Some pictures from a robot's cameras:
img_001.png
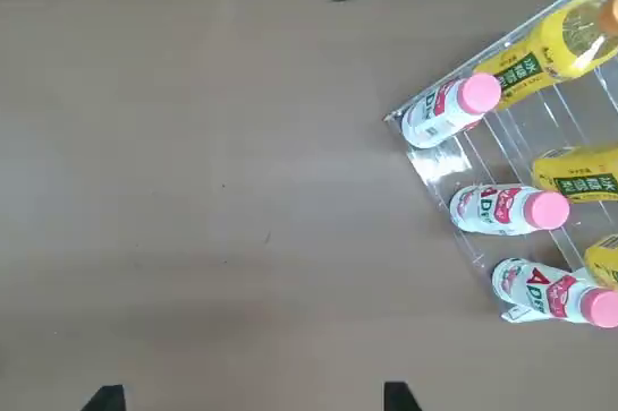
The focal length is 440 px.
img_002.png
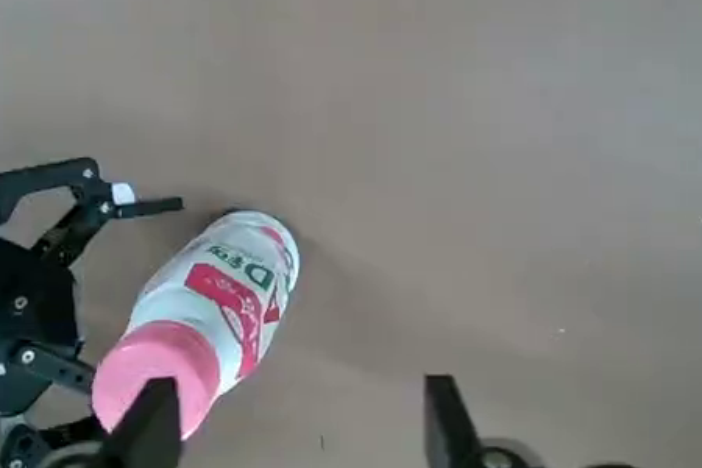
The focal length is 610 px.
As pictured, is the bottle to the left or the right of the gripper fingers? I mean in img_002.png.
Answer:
left
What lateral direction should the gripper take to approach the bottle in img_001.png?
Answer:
right
